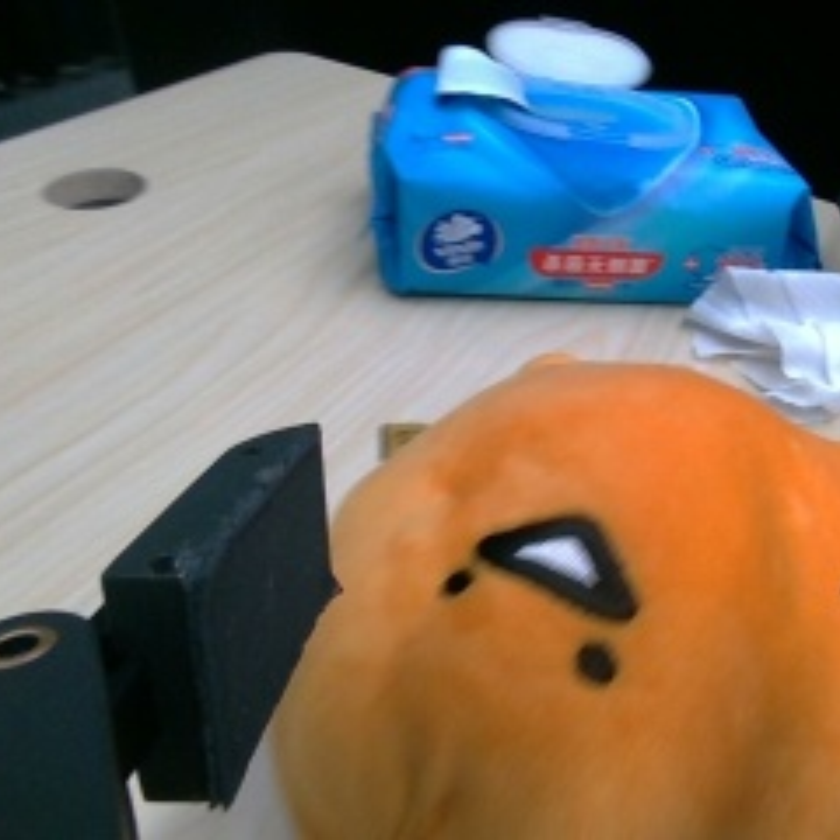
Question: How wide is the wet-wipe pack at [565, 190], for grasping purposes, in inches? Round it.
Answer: ~4in.

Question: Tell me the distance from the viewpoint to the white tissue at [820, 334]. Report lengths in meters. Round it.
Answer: ~0.32m.

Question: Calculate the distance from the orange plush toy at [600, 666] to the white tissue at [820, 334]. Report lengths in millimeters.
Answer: ~244mm.

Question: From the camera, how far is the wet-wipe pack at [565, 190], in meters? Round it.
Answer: ~0.32m.

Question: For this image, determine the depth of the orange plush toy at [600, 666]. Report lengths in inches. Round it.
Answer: ~4in.

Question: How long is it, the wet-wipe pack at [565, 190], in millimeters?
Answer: ~187mm.

